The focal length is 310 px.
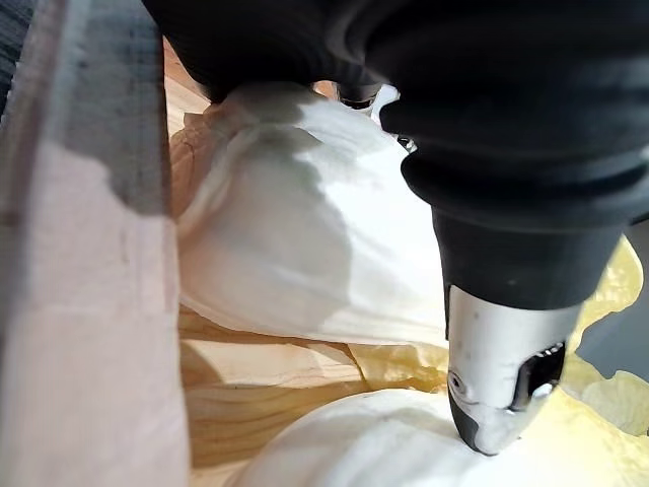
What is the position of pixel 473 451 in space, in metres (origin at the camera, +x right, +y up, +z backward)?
(0.047, -0.067, -0.104)

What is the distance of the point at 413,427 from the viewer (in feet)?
0.369

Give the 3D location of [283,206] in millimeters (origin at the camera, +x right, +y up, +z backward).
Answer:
(-15, 14, -92)

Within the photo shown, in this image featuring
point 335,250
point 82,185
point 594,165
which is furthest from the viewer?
point 335,250

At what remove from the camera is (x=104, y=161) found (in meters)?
0.077

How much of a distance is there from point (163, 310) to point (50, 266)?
2.4cm

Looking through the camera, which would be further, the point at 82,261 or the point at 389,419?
the point at 389,419

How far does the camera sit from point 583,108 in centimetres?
4.4

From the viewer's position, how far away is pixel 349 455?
0.106 metres

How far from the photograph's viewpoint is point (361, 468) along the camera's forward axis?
10.2 centimetres

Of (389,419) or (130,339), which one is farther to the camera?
(389,419)

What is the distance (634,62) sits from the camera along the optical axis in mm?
41

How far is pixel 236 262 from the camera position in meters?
0.095

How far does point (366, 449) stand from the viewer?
10.8cm

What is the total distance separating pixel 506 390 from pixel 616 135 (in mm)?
62

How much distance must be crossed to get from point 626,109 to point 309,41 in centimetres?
6.1

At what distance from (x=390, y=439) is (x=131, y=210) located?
10.9 centimetres

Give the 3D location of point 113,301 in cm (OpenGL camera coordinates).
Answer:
(-4.9, -1.1, -6.8)

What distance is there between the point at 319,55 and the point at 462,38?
4.1 centimetres

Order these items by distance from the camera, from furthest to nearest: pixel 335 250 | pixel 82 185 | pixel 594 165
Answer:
pixel 335 250
pixel 82 185
pixel 594 165

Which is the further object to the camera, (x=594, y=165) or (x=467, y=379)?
(x=467, y=379)

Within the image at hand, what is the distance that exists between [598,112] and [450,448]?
10.3 centimetres

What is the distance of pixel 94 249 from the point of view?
69 millimetres
